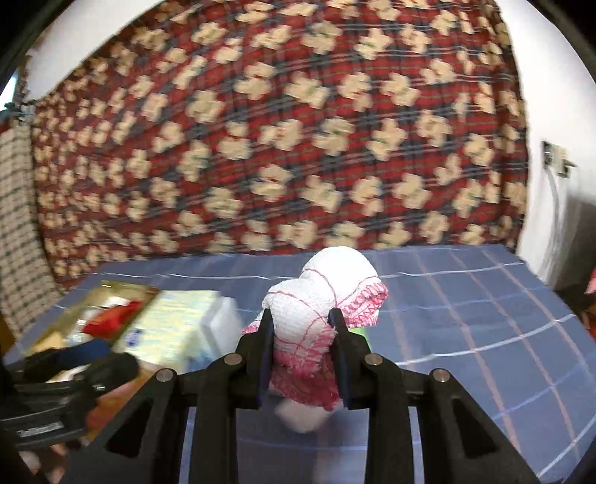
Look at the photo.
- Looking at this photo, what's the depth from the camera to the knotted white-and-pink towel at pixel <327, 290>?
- 4.6in.
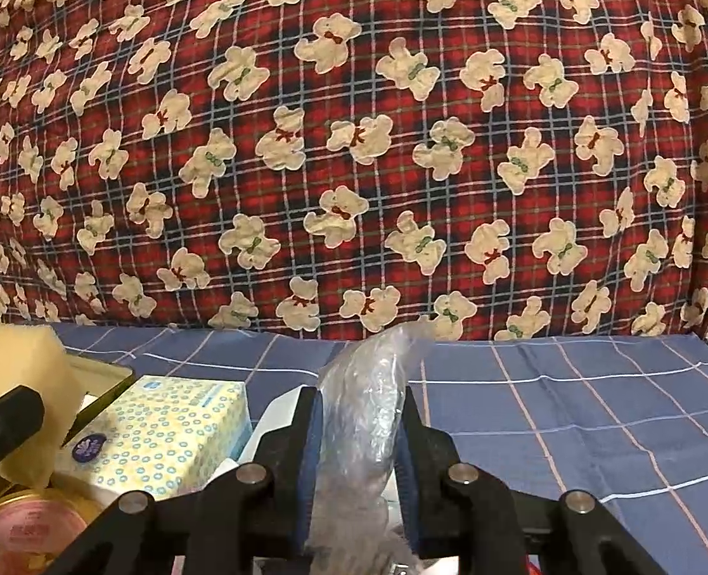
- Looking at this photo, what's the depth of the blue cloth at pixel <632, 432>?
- 10.0in.
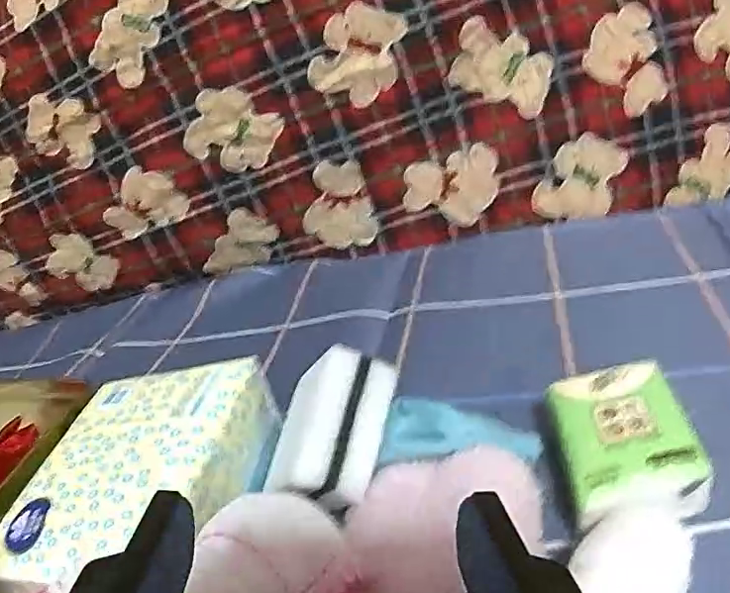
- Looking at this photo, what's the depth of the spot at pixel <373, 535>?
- 7.5in.
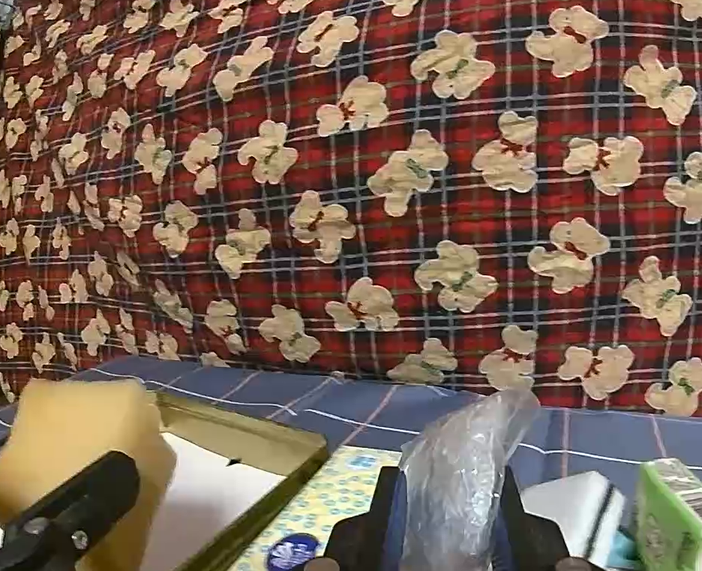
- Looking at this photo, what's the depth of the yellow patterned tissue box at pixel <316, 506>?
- 7.8in.
